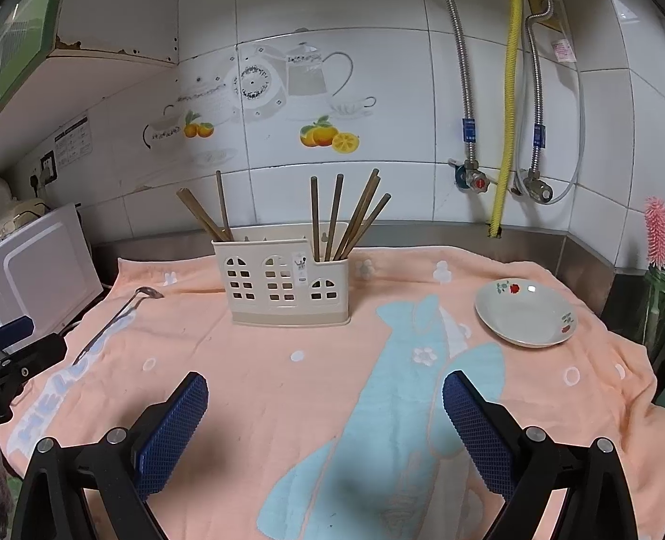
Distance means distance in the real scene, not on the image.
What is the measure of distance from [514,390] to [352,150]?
0.438 meters

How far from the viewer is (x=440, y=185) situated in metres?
0.481

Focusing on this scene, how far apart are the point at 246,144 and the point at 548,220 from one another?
0.606 meters

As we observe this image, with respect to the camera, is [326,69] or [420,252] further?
[420,252]

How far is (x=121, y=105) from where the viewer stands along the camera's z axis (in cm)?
43.0

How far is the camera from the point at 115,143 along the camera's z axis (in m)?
0.471

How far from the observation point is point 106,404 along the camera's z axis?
0.927 ft

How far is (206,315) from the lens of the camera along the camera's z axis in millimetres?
474

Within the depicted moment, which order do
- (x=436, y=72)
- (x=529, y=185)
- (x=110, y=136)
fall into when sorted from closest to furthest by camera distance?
(x=436, y=72), (x=529, y=185), (x=110, y=136)

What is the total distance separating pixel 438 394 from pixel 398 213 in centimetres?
32.2

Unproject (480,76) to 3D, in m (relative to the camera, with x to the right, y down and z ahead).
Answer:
(0.255, -0.339, 0.373)

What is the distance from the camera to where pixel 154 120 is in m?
0.451

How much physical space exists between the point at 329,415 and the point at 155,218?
1.779 ft

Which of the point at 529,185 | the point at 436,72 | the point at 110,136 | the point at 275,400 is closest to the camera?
the point at 275,400

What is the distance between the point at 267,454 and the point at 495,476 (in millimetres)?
254

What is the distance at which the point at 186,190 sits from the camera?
1.108ft

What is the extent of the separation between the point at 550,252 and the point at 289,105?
57.5cm

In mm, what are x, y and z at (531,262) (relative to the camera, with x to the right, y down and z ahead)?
(381, -22, 466)

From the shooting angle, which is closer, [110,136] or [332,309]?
[332,309]

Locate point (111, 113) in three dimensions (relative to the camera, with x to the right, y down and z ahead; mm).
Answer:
(-480, -362, 436)

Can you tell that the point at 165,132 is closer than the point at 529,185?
No

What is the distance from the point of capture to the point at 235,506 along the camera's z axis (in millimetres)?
191

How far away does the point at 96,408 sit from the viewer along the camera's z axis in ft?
0.890
